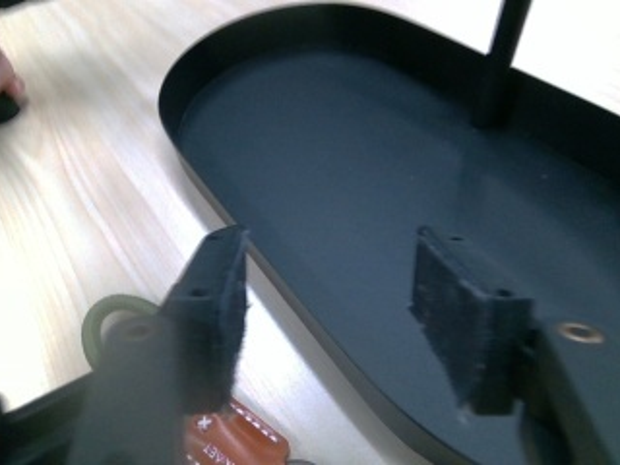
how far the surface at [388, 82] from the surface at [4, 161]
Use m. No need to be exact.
Approx. 0.24 metres
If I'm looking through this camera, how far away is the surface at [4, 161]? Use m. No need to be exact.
Approx. 0.24 metres
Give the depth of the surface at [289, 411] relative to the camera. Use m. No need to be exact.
Approx. 0.15 metres
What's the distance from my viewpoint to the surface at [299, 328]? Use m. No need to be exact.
Approx. 0.17 metres
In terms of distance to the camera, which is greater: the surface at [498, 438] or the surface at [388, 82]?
The surface at [388, 82]
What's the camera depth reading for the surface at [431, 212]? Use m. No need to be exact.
Approx. 0.20 metres
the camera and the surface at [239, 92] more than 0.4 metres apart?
No
